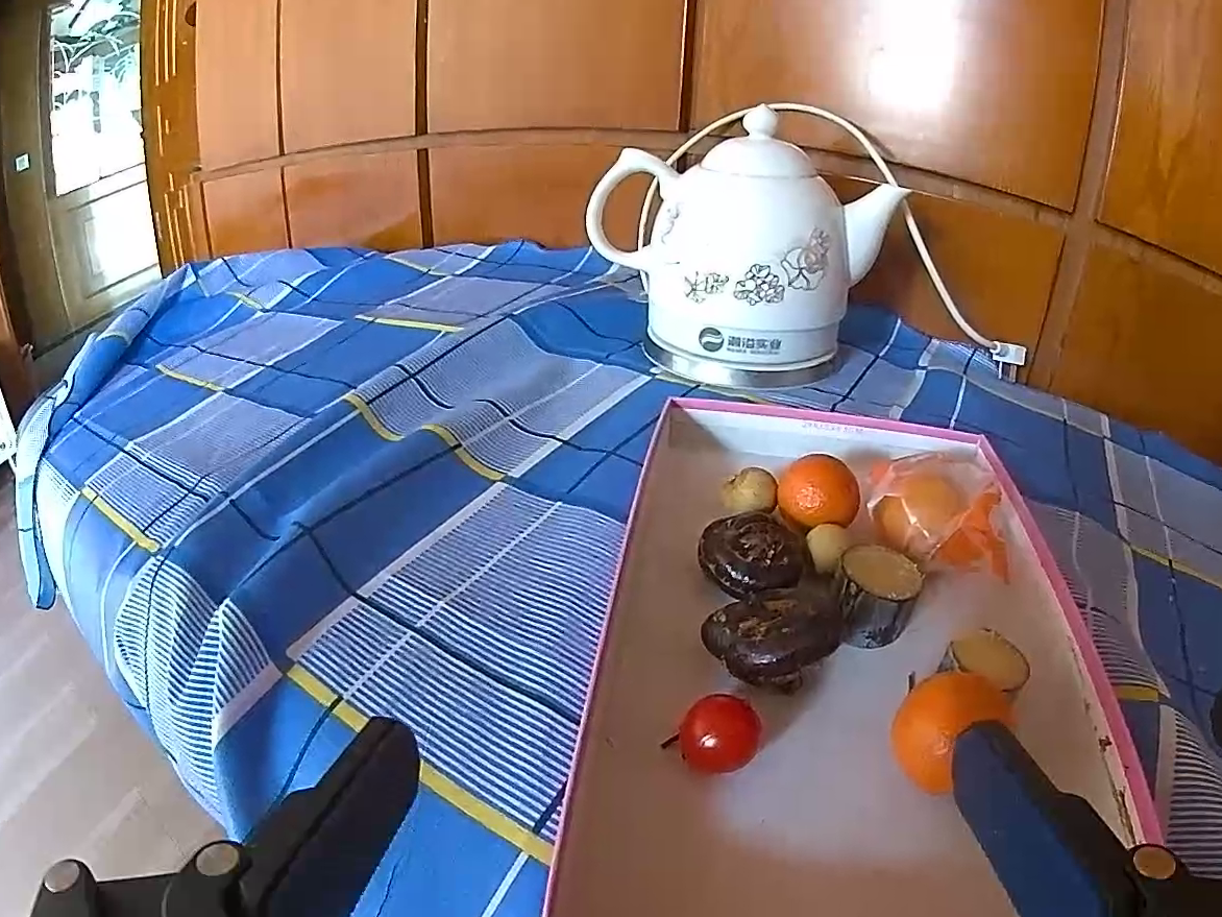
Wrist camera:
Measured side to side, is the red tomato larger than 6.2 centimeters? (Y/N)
N
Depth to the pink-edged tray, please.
It's about 17.0 centimeters away.
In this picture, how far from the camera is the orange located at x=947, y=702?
It's roughly 18.4 centimeters from the lens.
